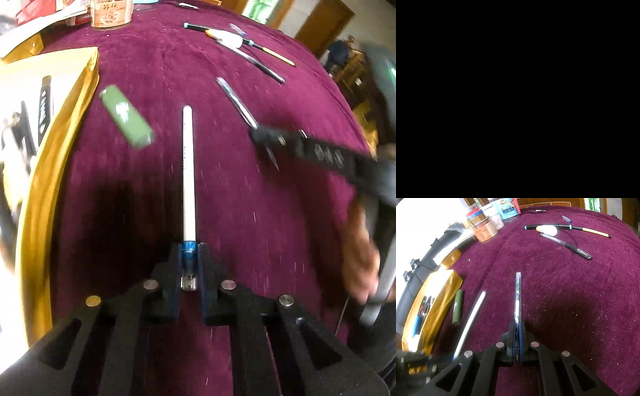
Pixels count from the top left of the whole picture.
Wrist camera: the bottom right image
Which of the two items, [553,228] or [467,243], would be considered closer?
[553,228]

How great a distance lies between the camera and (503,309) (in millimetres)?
150

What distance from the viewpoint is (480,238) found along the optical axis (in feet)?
0.979

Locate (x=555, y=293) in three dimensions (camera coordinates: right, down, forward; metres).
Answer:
(0.053, -0.005, 0.136)

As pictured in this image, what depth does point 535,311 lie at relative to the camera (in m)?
0.132

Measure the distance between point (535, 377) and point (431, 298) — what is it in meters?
0.348

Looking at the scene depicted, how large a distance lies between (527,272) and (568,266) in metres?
0.074

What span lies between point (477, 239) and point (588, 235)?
421 mm

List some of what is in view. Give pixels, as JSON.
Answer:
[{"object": "clear pen", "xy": [518, 296]}]

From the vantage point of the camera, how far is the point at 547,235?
0.681 feet

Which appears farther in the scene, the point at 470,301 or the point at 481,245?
the point at 481,245

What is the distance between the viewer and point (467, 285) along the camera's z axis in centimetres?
21.3

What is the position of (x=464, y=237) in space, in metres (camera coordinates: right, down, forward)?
(-0.204, -0.230, 0.300)

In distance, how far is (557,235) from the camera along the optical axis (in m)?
0.208

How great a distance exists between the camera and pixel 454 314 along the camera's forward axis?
0.524 ft

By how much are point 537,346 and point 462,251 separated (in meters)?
0.452

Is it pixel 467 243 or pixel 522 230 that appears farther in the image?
pixel 467 243

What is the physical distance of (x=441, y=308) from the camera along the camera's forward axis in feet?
0.568
